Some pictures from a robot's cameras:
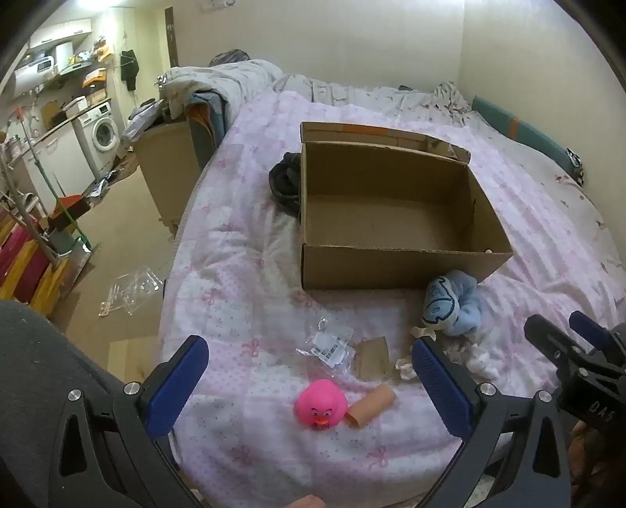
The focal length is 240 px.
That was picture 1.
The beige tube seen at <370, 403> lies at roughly 19.5 cm from the camera.
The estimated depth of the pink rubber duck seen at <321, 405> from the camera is 17.2 cm.
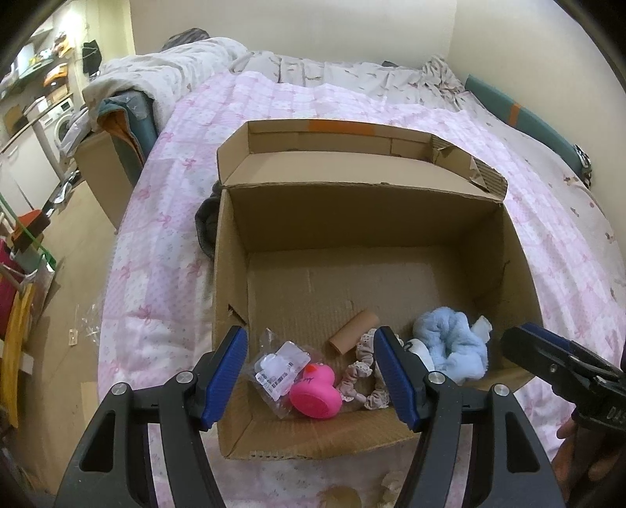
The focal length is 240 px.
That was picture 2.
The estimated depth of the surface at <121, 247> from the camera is 27.4 cm.
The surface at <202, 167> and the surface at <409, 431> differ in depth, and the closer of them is the surface at <409, 431>.
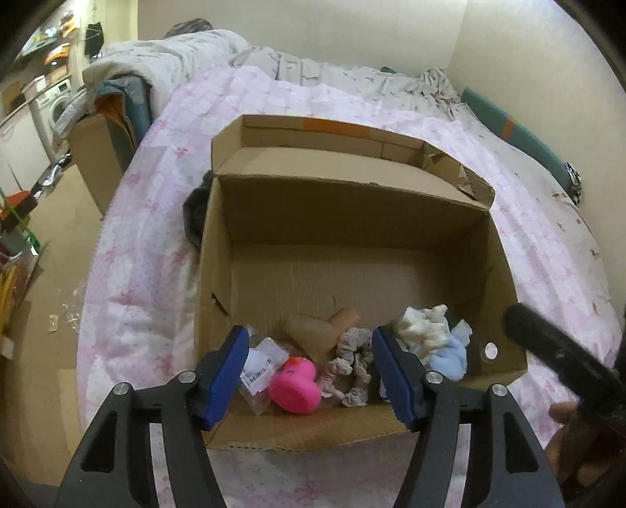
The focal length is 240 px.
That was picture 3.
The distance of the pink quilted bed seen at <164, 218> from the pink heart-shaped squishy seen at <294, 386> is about 25.8 cm.
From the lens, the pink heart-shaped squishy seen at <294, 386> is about 16.7 cm away.
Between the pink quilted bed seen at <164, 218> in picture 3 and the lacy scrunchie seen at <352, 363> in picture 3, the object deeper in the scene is the pink quilted bed.
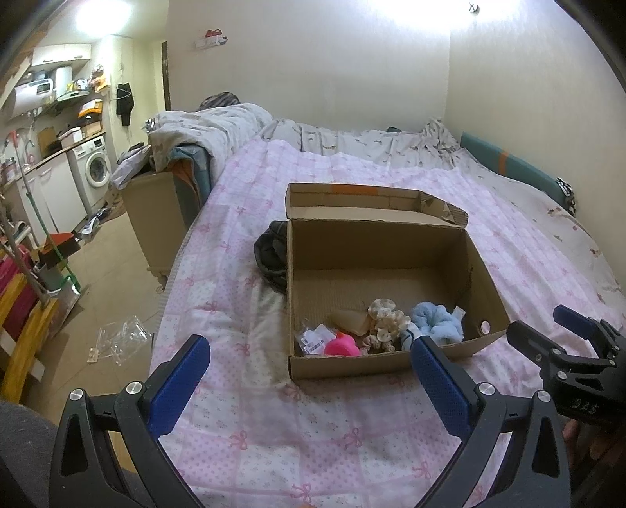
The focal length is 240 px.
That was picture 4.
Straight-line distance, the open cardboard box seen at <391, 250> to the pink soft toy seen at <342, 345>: 17.1 cm.
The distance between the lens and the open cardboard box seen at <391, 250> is 35.7 cm.
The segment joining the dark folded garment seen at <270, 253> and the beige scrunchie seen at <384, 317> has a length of 20.9 cm.
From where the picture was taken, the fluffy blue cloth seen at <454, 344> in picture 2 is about 18.6 cm away.
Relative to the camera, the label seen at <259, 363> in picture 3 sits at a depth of 19.2 cm.
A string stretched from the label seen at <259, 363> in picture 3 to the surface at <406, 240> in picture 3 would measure 20.6 cm.
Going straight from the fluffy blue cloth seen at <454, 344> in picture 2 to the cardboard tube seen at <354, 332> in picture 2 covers 9.7 cm.
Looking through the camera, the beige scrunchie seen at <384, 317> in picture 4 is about 29.6 cm away.
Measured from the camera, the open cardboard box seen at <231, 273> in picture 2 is 17.1 cm away.
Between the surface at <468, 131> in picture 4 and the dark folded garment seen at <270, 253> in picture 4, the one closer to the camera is the dark folded garment seen at <270, 253> in picture 4.
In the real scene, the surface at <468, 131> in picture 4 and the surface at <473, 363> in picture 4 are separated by 166.0 cm, point to point.
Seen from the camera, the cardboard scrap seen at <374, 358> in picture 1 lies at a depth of 23.9 cm.
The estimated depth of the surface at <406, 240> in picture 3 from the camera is 26.5 cm.
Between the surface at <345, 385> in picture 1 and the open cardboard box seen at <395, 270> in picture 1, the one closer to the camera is the surface at <345, 385> in picture 1.
